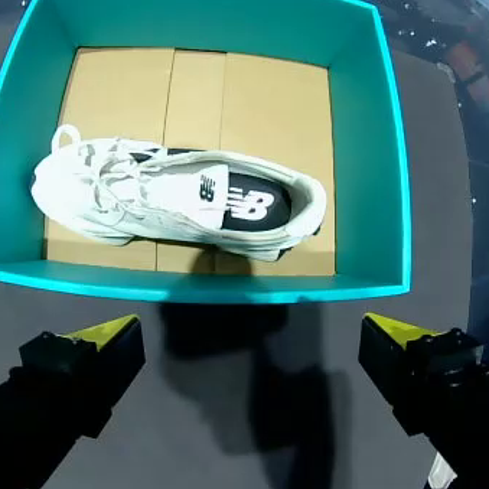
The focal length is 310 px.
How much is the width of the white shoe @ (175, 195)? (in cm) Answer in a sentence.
The white shoe @ (175, 195) is roughly 7.5 centimeters across.
